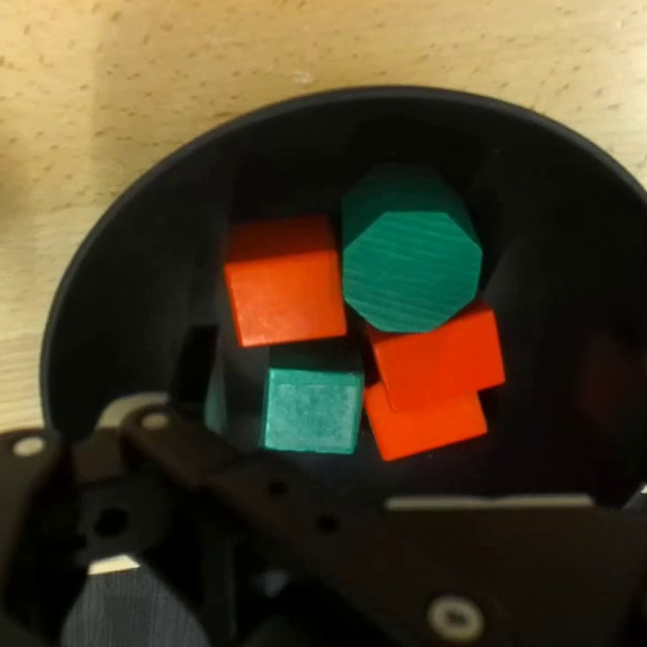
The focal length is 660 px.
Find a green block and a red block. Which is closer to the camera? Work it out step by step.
Green block: pixel (413, 254), depth ≈ 17.0 cm
Red block: pixel (441, 365), depth ≈ 19.7 cm
Depths: 17.0 < 19.7
Closer to the camera: green block
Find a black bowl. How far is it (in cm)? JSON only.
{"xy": [585, 263], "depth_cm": 18.6}
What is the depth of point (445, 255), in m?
0.169
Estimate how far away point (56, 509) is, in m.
0.097
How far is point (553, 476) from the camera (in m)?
0.204
